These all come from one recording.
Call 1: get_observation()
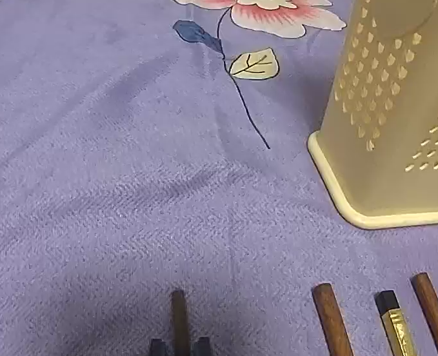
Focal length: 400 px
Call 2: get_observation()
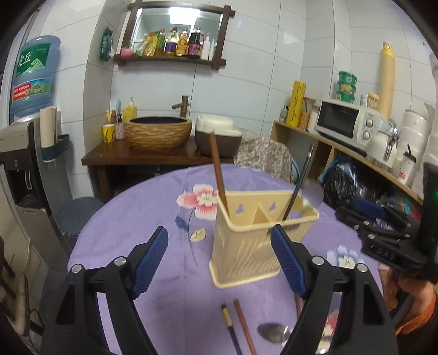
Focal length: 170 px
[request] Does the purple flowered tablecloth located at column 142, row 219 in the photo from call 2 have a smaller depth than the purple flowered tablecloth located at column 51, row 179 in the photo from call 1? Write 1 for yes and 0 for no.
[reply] 0
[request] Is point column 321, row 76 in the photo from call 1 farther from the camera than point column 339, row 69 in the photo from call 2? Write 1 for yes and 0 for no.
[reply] 0
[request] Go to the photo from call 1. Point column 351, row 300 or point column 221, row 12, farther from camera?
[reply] point column 221, row 12
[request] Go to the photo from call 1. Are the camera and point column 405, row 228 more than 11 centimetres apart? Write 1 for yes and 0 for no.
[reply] 1
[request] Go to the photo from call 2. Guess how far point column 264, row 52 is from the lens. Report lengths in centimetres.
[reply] 98.0
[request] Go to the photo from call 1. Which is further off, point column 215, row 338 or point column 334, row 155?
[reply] point column 334, row 155
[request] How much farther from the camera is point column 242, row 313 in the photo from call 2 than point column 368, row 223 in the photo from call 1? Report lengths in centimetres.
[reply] 3.5
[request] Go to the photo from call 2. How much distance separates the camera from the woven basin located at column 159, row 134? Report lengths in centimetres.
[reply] 71.8
